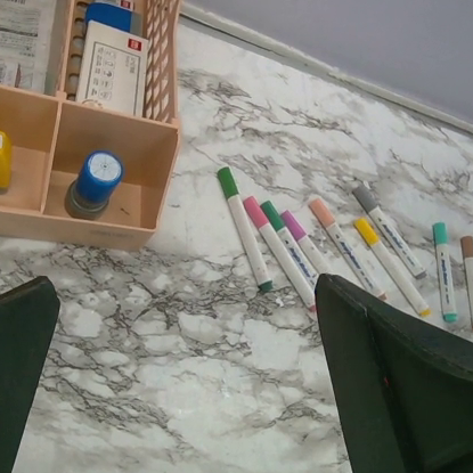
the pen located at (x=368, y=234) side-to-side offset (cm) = right: 18.2
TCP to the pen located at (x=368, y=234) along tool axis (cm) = 21.9
